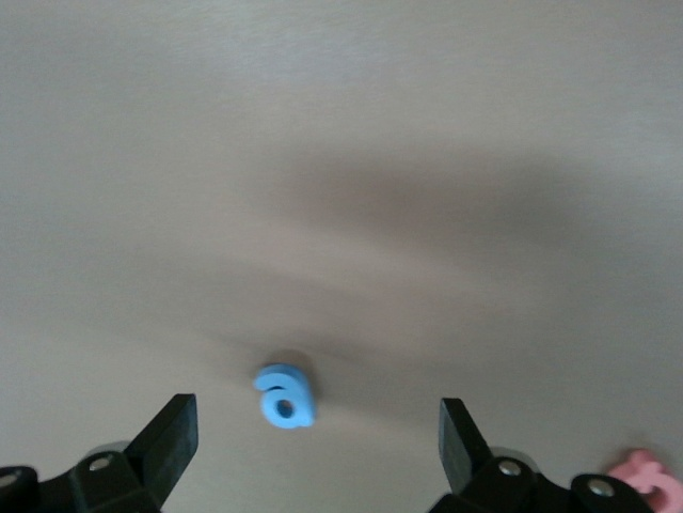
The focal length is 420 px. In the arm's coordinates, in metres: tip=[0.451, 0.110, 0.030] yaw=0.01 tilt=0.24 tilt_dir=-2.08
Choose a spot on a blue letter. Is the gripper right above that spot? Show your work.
Blue letter: at (286, 397)
Going straight down, the gripper lands at: (333, 364)
Gap right in the image ≈ -0.023 m
Gap up in the image ≈ -0.015 m
Image right, in the arm's axes = (cos(yaw), sin(yaw)) = (cos(0.01), sin(0.01)) = (1.000, 0.010)
Image up, in the arm's axes = (-sin(yaw), cos(yaw)) = (-0.010, 1.000)
Move = gap right · image right + gap up · image up = -0.023 · (1.000, 0.010) + (-0.015) · (-0.010, 1.000) = (-0.023, -0.015) m
Target = tip + move = (0.451, 0.110) + (-0.023, -0.015) = (0.428, 0.095) m
Distance to move = √((-0.023)² + (-0.015)²) = 0.027 m
Lined up (within 0.02 m)? 0.027 ≥ 0.02, so no
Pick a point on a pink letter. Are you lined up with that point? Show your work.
Pink letter: at (645, 475)
Going straight down, the gripper lands at: (333, 364)
Gap right in the image ≈ 0.147 m
Gap up in the image ≈ -0.047 m
Image right, in the arm's axes = (cos(yaw), sin(yaw)) = (cos(0.01), sin(0.01)) = (1.000, 0.010)
Image up, in the arm's axes = (-sin(yaw), cos(yaw)) = (-0.010, 1.000)
Move = gap right · image right + gap up · image up = 0.147 · (1.000, 0.010) + (-0.047) · (-0.010, 1.000) = (0.147, -0.046) m
Target = tip + move = (0.451, 0.110) + (0.147, -0.046) = (0.598, 0.064) m
Distance to move = √(0.147² + (-0.046)²) = 0.154 m
Lined up (within 0.02 m)? 0.154 ≥ 0.02, so no
